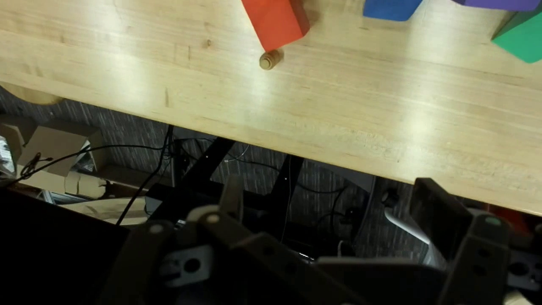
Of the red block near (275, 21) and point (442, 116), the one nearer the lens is the red block near (275, 21).
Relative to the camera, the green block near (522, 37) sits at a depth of two hundred thirty-one millimetres.
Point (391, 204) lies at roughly one thousand five hundred ninety-four millimetres from the camera.
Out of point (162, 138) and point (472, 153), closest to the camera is point (472, 153).
